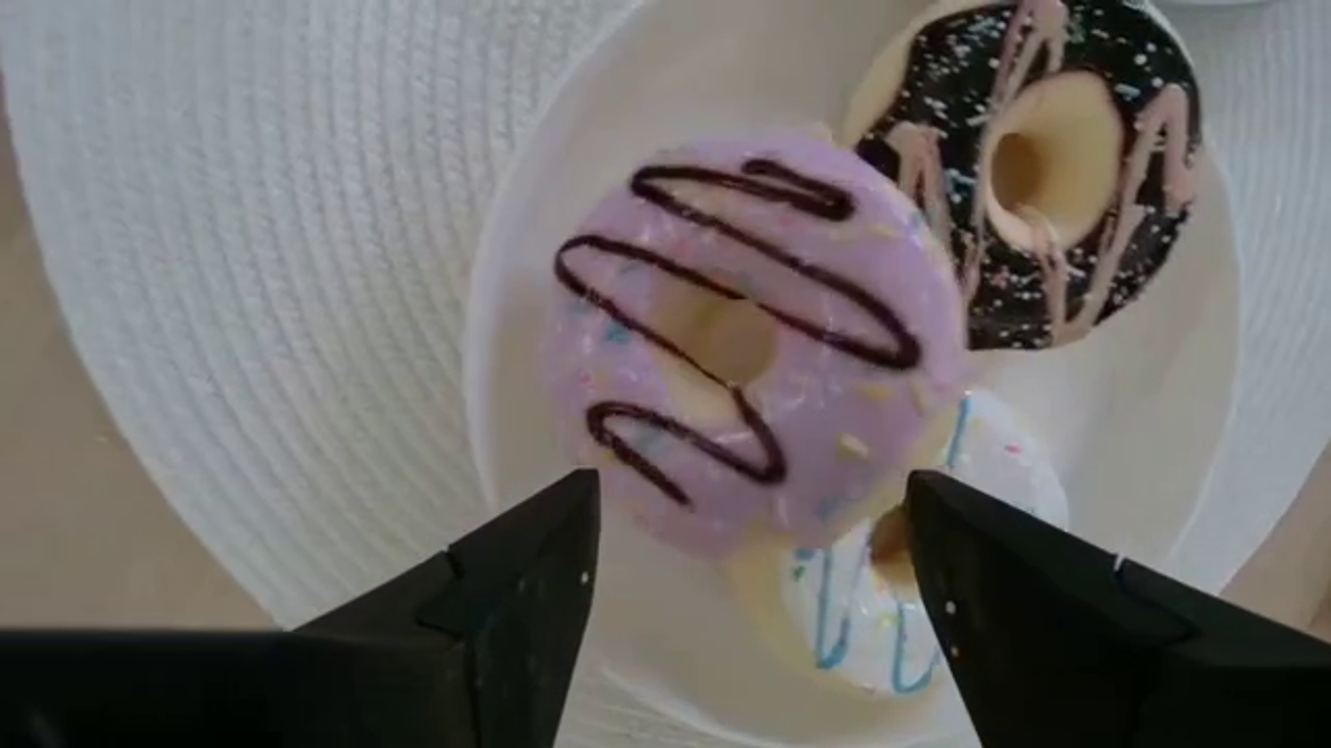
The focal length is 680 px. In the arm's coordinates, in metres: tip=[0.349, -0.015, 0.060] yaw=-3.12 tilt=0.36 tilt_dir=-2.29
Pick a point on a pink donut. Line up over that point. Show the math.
Pink donut: at (751, 341)
Where the gripper would land: (719, 487)
Offset right in the image ~ 0.007 m
Offset up in the image ~ 0.025 m
Image right, in the arm's axes = (cos(yaw), sin(yaw)) = (cos(-3.12), sin(-3.12)) = (-1.000, -0.022)
Image up, in the arm's axes = (-sin(yaw), cos(yaw)) = (0.022, -1.000)
Move = offset right * image right + offset up * image up = 0.007 * (-1.000, -0.022) + 0.025 * (0.022, -1.000) = (-0.006, -0.025) m
Target = tip + move = (0.349, -0.015) + (-0.006, -0.025) = (0.343, -0.040) m
Length of the move = sqrt((-0.006)**2 + (-0.025)**2) = 0.026 m
Lined up before moving (within 0.02 m)? 0.026 >= 0.02, so no
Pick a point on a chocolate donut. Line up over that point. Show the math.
Chocolate donut: at (1051, 154)
Where the gripper would land: (719, 487)
Offset right in the image ~ 0.082 m
Offset up in the image ~ 0.065 m
Image right, in the arm's axes = (cos(yaw), sin(yaw)) = (cos(-3.12), sin(-3.12)) = (-1.000, -0.022)
Image up, in the arm's axes = (-sin(yaw), cos(yaw)) = (0.022, -1.000)
Move = offset right * image right + offset up * image up = 0.082 * (-1.000, -0.022) + 0.065 * (0.022, -1.000) = (-0.081, -0.067) m
Target = tip + move = (0.349, -0.015) + (-0.081, -0.067) = (0.268, -0.082) m
Length of the move = sqrt((-0.081)**2 + (-0.067)**2) = 0.105 m
Lined up before moving (within 0.02 m)? 0.105 >= 0.02, so no
